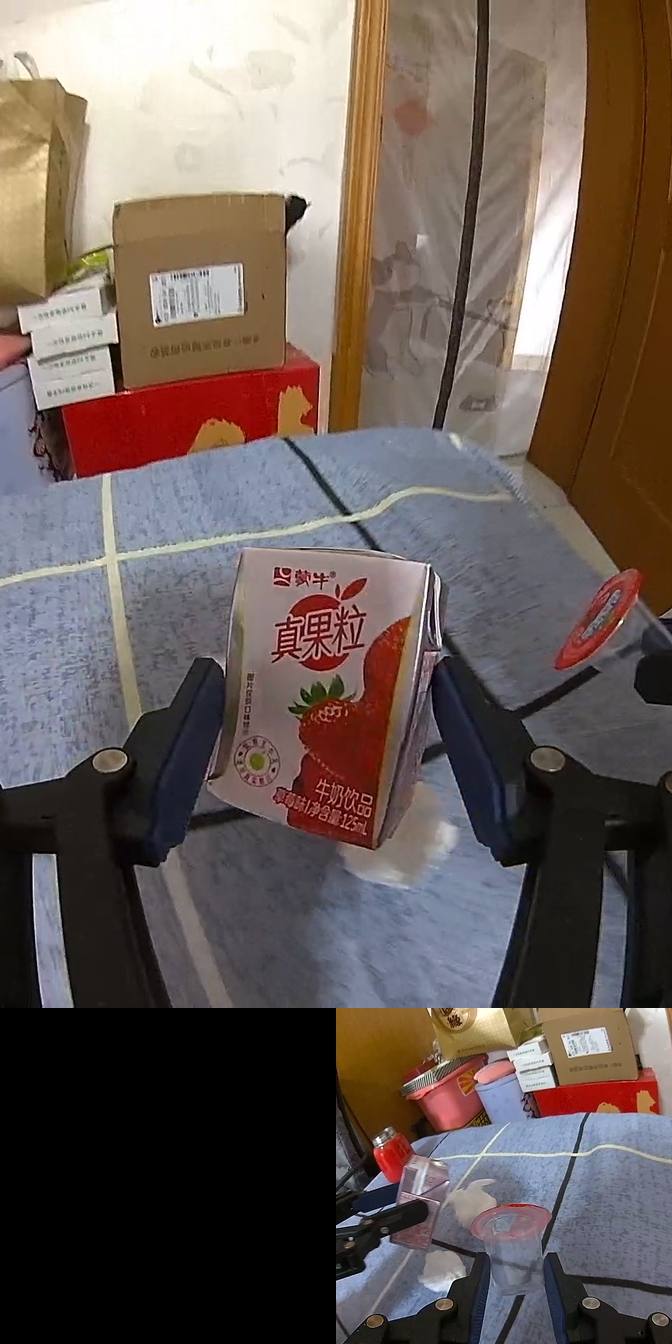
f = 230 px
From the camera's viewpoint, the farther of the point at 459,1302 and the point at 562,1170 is the point at 562,1170.
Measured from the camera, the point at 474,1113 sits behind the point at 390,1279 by 63.5 cm.
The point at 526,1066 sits 65.8 cm from the camera.
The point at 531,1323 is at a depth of 14.4 cm.
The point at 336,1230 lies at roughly 12.6 cm from the camera.
